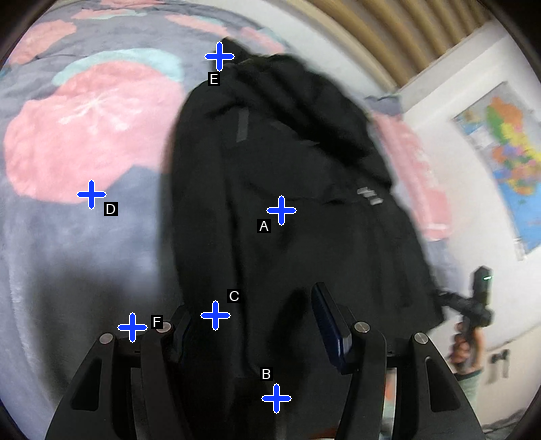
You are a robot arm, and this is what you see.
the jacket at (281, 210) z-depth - 17cm
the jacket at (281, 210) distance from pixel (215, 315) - 10cm
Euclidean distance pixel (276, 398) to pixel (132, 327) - 9cm
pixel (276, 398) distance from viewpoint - 9cm
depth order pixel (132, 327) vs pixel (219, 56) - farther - Pixel (219, 56)
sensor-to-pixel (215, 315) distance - 9cm
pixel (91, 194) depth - 9cm
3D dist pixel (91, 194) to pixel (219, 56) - 33cm
